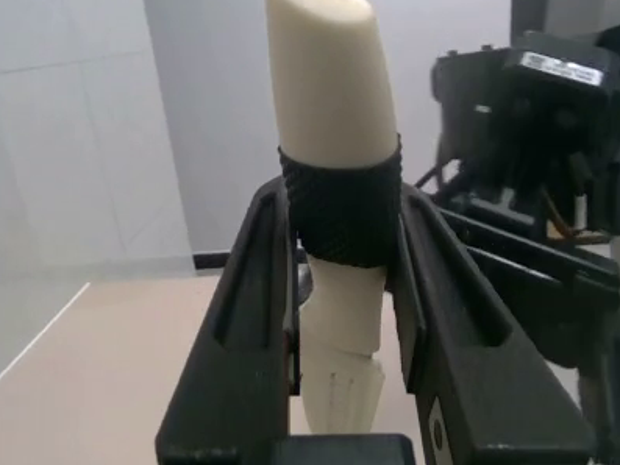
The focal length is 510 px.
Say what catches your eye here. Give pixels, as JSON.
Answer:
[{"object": "knife", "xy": [333, 89]}]

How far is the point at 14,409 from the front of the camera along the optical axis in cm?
62.1

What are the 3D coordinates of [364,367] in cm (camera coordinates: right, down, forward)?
(1.4, 3.6, 13.6)

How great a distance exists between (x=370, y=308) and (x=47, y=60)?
2.845 feet

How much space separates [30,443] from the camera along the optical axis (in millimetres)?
567

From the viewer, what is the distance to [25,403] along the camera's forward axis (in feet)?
2.07

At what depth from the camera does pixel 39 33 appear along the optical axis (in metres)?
0.79

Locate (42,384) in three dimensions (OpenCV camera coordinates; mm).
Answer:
(-350, 199, 657)

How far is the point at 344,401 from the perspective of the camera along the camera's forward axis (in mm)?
140

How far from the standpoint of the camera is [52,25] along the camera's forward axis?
81.5cm

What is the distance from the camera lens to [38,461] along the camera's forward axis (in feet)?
1.77

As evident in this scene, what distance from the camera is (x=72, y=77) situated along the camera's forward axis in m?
0.86
